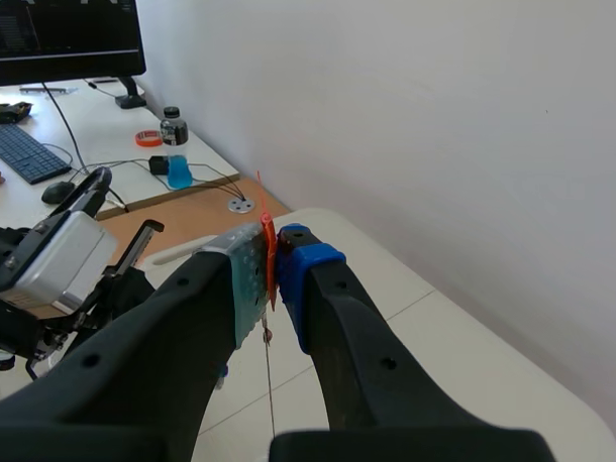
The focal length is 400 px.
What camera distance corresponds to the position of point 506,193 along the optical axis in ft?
1.925

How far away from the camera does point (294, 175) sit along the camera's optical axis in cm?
102.3

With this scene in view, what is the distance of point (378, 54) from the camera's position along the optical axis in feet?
2.261

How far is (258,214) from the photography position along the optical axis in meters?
1.058

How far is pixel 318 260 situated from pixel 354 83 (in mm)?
719

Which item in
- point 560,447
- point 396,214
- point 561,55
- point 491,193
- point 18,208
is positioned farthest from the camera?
point 18,208

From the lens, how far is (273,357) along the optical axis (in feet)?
1.530

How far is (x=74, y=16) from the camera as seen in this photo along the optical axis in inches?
46.01

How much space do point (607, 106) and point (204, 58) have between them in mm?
1075

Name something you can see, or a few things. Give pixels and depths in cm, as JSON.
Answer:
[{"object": "monitor", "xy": [62, 34], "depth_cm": 117.7}]

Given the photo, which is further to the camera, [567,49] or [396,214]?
[396,214]

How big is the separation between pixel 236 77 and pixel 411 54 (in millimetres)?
595

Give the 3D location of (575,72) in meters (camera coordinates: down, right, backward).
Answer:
(-0.193, 0.324, -0.468)

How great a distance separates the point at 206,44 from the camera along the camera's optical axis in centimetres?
116.3

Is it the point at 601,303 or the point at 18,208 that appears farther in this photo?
the point at 18,208

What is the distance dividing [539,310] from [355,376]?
65.1 centimetres

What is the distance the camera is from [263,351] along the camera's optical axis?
0.472 meters

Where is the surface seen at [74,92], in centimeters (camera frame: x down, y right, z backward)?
(-56.8, -95.6, -160.6)
